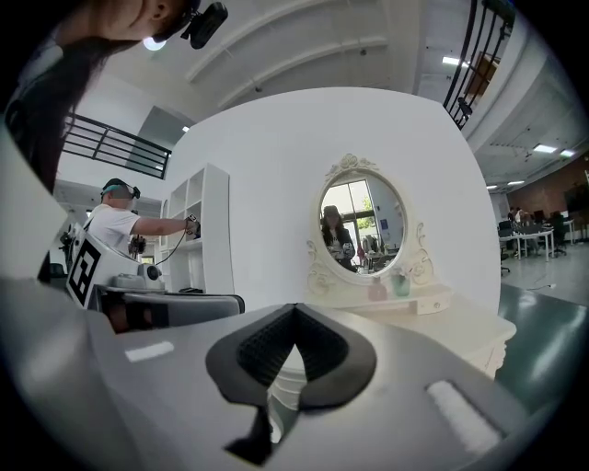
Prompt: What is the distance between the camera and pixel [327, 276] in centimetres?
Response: About 69.2cm from the camera.

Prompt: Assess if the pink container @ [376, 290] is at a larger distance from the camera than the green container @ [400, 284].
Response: Yep.

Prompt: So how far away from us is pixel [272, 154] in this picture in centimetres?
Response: About 93.8cm.

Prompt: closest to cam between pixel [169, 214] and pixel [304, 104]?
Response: That's pixel [304, 104].

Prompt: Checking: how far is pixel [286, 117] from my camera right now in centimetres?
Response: Looks like 91.7cm.

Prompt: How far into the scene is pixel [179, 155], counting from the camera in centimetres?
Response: 189.6cm.

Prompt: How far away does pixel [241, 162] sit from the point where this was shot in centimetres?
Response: Close to 108.7cm.

